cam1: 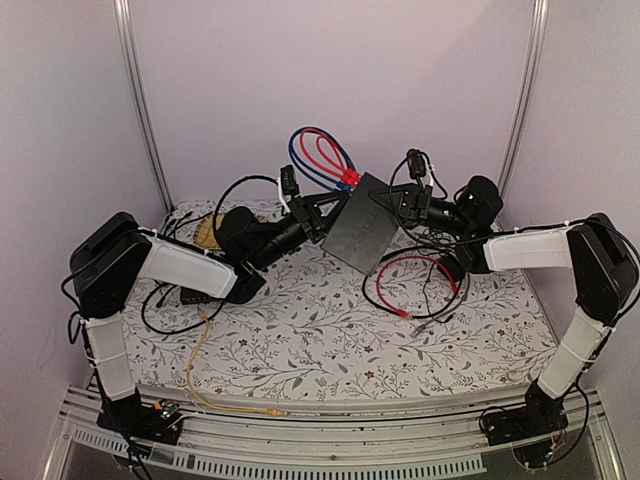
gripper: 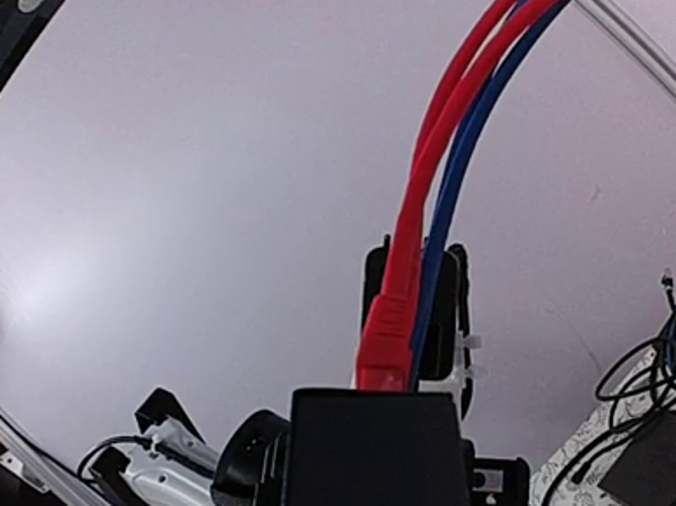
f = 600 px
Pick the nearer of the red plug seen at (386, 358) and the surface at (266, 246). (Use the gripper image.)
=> the red plug seen at (386, 358)
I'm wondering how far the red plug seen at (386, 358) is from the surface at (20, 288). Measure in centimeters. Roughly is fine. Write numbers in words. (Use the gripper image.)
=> eighty-five centimetres
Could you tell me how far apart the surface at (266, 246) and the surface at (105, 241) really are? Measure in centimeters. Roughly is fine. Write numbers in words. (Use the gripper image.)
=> twenty-three centimetres
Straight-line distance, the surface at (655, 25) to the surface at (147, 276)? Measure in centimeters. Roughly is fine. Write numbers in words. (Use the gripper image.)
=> seventy-five centimetres
